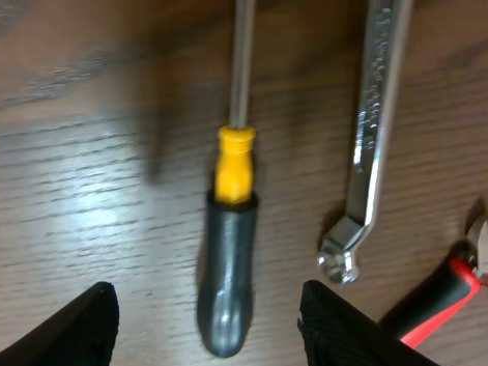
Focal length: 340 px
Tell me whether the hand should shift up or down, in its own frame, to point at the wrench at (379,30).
up
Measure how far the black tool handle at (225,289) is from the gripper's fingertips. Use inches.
~1.1 inches
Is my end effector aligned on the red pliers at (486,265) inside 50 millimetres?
no
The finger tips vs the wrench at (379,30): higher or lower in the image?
lower
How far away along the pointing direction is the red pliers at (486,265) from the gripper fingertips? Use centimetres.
~3.7 centimetres
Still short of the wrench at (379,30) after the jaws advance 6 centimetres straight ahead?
no
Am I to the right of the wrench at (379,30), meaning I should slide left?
no
